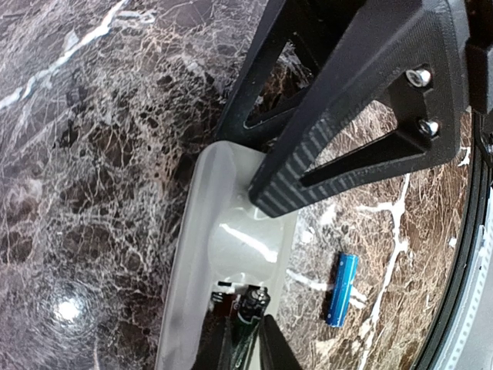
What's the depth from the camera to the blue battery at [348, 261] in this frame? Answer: Around 13.4 cm.
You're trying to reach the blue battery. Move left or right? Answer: Right.
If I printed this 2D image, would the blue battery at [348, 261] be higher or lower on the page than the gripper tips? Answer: Higher.
